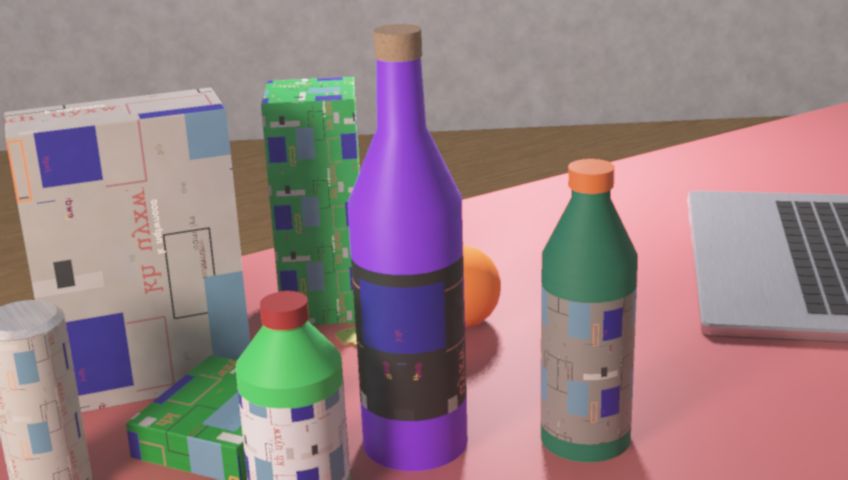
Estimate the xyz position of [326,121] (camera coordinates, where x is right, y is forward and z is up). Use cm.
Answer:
(-7.9, 95.0, 9.6)

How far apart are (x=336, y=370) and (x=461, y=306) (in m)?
0.10

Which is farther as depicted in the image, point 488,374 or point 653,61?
point 653,61

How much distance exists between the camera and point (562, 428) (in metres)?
0.81

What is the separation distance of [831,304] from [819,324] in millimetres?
41

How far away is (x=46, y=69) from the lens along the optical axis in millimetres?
4002

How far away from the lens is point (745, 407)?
873 millimetres

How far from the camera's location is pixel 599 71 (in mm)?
4080

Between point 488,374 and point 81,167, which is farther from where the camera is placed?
point 488,374

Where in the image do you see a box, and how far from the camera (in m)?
(312,189), 0.972 m

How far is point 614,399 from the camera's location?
0.80 metres

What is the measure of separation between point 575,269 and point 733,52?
11.548 ft

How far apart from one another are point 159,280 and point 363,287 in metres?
0.19

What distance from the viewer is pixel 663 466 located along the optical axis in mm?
806

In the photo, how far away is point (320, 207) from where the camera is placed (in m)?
0.98

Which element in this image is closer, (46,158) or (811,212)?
(46,158)

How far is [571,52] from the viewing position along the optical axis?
13.287 ft

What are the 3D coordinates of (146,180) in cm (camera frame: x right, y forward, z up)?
(-20.2, 84.9, 4.3)
